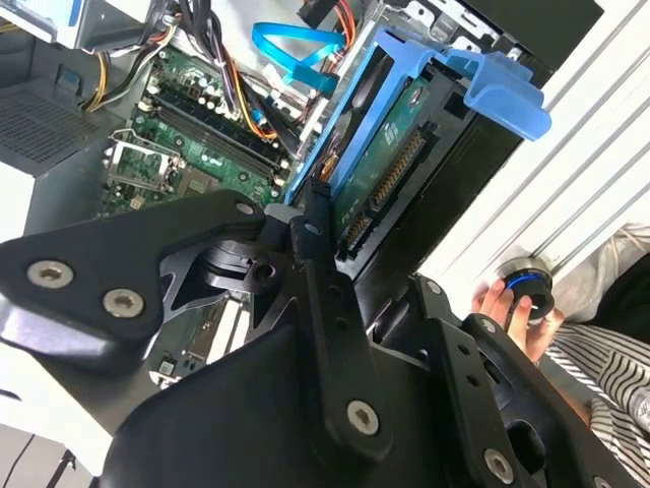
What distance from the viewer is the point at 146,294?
7.1 centimetres

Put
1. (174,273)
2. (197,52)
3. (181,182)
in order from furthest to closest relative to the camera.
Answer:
(181,182)
(197,52)
(174,273)

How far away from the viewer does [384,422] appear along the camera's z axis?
6.4 centimetres

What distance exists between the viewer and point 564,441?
0.085 meters

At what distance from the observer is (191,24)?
0.994 feet

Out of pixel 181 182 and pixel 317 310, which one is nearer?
pixel 317 310

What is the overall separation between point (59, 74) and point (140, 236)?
1.393 feet

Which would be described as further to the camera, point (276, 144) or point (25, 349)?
point (276, 144)

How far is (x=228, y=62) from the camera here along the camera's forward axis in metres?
0.328

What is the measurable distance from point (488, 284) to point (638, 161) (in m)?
0.213

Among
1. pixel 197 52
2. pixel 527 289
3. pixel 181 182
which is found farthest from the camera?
pixel 527 289

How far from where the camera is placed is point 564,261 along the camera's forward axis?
0.503m

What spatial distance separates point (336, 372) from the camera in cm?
6.9

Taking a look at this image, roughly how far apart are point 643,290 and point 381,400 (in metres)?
0.893

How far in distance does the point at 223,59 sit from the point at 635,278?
81.9cm

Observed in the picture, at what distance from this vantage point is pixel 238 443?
5.8cm

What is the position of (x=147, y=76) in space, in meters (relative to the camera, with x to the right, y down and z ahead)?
(-0.171, -0.161, 0.390)

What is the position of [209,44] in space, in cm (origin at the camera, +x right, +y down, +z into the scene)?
(-9.0, -15.8, 31.9)

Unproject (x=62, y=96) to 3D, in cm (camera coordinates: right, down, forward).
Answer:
(-25.8, -14.5, 39.5)

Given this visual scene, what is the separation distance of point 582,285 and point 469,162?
76.6 centimetres

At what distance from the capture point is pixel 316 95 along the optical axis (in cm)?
33.2

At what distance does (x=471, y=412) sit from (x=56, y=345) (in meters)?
0.072
